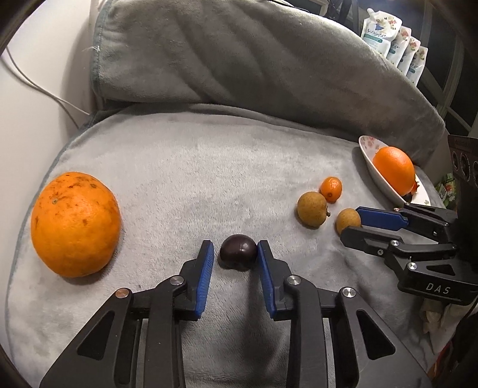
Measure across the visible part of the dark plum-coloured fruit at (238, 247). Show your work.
Actual size ≈ 2.4 cm
Opposite edges: (235, 269), (241, 234)
Apparent size = sqrt((241 - 235)^2 + (269 - 234)^2) = 36 px
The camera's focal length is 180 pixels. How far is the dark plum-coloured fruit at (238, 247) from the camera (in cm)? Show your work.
Depth = focal length * actual size / apparent size = 180 * 2.4 / 36 = 12.0 cm
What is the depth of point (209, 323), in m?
0.09
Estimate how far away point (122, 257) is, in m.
0.10
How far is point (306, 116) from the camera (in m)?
0.26
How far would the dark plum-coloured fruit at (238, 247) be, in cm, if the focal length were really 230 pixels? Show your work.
Depth = focal length * actual size / apparent size = 230 * 2.4 / 36 = 15.3 cm
